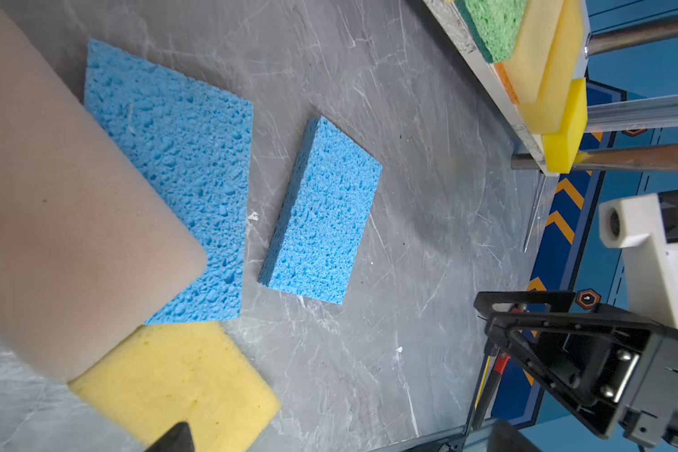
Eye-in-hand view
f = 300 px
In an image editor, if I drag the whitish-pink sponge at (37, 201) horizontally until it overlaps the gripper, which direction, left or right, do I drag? Right.
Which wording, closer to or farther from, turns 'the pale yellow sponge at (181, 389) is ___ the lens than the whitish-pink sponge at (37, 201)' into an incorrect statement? Closer to.
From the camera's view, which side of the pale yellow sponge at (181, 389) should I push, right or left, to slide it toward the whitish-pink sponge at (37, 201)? Right.
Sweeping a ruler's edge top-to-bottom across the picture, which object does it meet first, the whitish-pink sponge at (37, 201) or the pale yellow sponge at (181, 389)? The whitish-pink sponge.
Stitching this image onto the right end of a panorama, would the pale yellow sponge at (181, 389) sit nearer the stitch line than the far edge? Yes.
